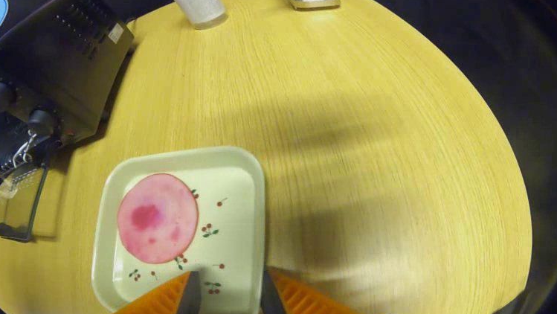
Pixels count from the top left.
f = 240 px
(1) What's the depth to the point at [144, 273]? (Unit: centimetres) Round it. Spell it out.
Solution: Sixteen centimetres.
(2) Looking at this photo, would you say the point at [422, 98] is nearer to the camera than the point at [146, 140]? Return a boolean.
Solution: True
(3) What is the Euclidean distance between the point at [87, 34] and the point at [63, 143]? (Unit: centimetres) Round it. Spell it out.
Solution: Eighteen centimetres.
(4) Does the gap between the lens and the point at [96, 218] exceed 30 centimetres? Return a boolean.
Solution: False
